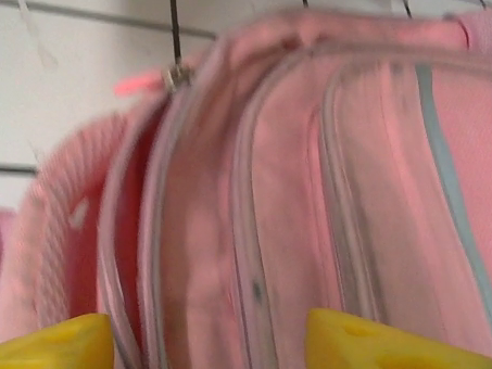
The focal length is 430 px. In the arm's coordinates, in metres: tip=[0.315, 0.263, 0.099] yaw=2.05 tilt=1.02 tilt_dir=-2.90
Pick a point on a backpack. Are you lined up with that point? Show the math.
Backpack: at (331, 160)
Spot straight below the gripper: (173, 349)
Error right in the image ≈ 0.057 m
Error up in the image ≈ 0.066 m
Image right, in the arm's axes = (cos(yaw), sin(yaw)) = (cos(2.05), sin(2.05)) = (-0.461, 0.887)
Image up, in the arm's axes = (-sin(yaw), cos(yaw)) = (-0.887, -0.461)
Move = error right × image right + error up × image up = 0.057 × (-0.461, 0.887) + 0.066 × (-0.887, -0.461) = (-0.085, 0.020) m
New position = tip + move = (0.315, 0.263) + (-0.085, 0.020) = (0.230, 0.283) m
Length of the move = √((-0.085)² + 0.020²) = 0.087 m
Lined up (within 0.02 m)? 0.087 ≥ 0.02, so no
